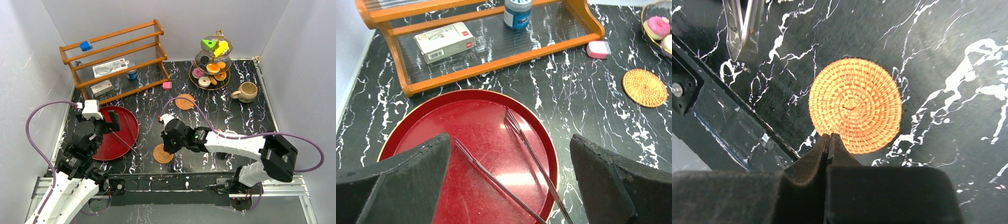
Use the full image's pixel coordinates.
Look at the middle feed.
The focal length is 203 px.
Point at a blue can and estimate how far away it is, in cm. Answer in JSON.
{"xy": [517, 11], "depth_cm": 46.1}
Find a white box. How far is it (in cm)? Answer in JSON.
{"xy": [444, 42], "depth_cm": 41.8}
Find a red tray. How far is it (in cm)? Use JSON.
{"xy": [435, 109], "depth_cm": 39.9}
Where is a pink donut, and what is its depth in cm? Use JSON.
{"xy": [658, 26], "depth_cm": 53.3}
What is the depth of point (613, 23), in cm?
57.8
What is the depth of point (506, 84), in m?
0.45
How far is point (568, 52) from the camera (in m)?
0.51
